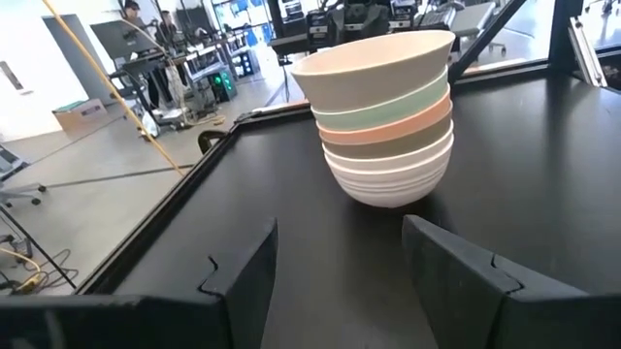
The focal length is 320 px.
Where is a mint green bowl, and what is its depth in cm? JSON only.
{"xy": [384, 112], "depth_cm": 29.7}
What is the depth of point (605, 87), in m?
0.541
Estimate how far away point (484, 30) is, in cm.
65.4
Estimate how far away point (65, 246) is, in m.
2.335
